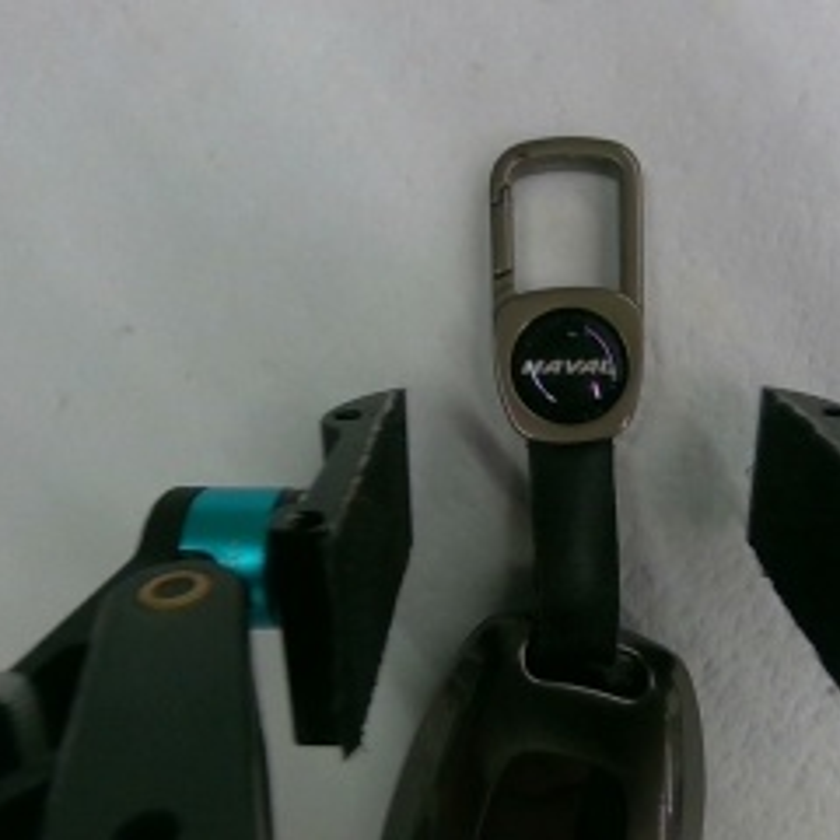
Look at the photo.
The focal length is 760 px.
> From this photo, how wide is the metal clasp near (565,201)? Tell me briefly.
Probably around 0.021 metres.
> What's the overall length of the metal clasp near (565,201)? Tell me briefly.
It comes to about 0.043 metres.
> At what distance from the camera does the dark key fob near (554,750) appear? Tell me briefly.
Approximately 0.092 metres.
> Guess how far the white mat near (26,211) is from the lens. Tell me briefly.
It's roughly 0.113 metres from the lens.
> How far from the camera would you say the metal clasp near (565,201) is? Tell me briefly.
Looks like 0.110 metres.
